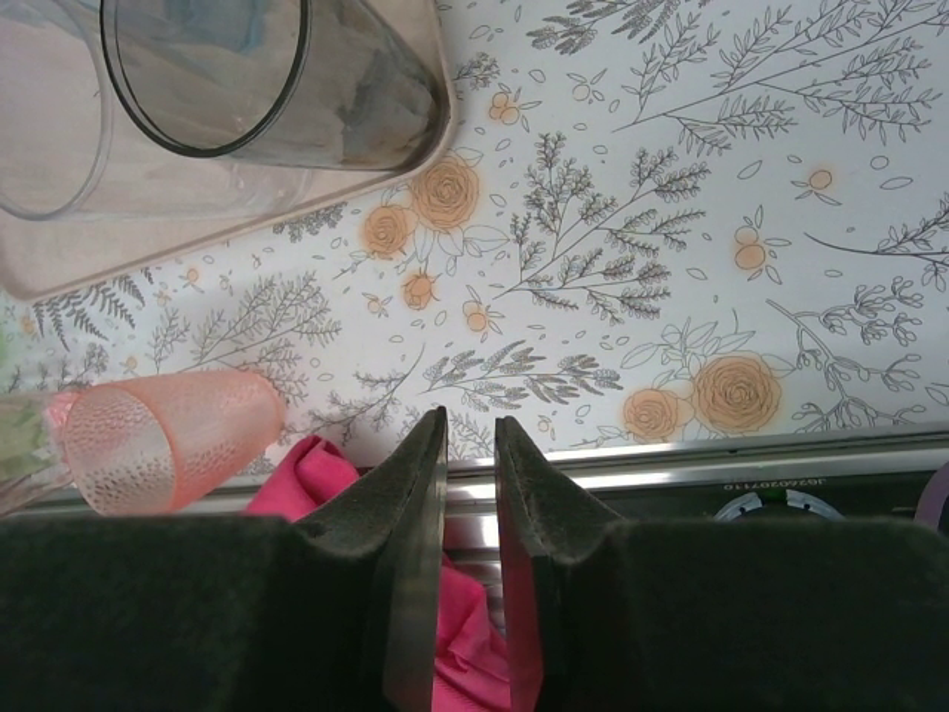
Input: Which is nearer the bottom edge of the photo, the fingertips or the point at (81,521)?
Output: the point at (81,521)
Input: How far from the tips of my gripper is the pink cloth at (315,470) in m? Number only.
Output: 0.201
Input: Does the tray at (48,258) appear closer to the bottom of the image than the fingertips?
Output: no
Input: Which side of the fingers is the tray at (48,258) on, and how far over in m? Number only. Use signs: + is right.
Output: -0.313
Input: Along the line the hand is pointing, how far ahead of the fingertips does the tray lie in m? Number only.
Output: 0.241
